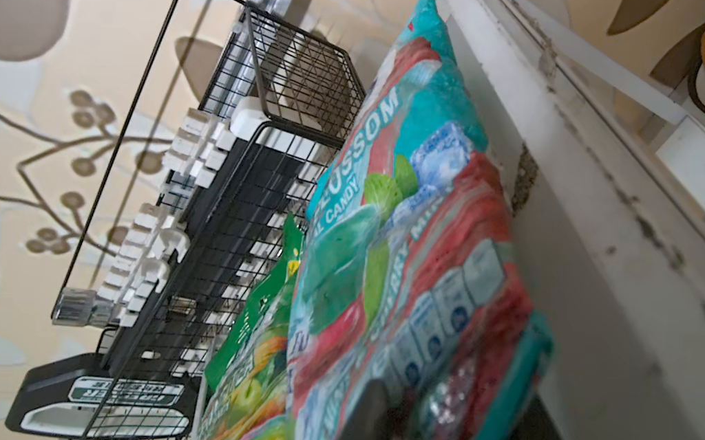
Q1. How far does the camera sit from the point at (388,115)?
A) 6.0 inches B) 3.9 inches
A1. A

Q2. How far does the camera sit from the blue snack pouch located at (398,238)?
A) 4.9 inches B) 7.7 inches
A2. A

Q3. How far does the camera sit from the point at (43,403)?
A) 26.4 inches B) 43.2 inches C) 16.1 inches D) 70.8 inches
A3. C

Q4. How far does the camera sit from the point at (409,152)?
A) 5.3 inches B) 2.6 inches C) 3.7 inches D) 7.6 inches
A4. A

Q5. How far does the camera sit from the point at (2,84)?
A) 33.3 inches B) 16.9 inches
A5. B

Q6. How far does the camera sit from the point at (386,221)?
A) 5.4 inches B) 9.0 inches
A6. A

